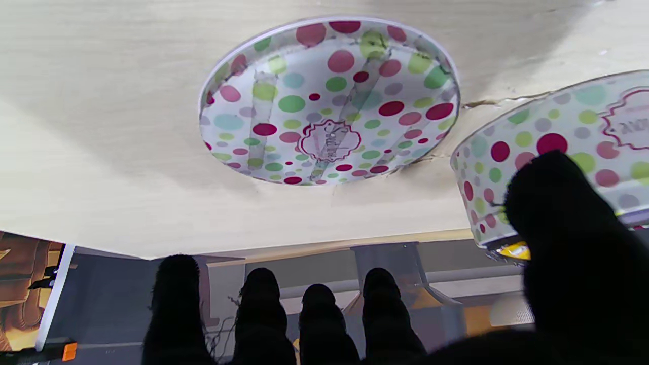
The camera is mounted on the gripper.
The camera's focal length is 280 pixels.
Is the point at (521, 320) or is the point at (17, 260) the farther one from the camera? Return JSON. Answer: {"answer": "point at (17, 260)"}
Distance of the point at (373, 54) from camera < 6.1 inches? Return JSON. Answer: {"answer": true}
Depth check: is the point at (122, 102) in front of the point at (47, 304) from the camera's point of view? Return JSON. Answer: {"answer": true}
How far would I have to move to get from the point at (302, 179) to the point at (297, 297) in a straight line? Use inches. Return JSON. Answer: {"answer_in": 13.8}
Pick the nearer of the point at (302, 179) and the point at (297, 297). Return JSON. Answer: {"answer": "point at (302, 179)"}
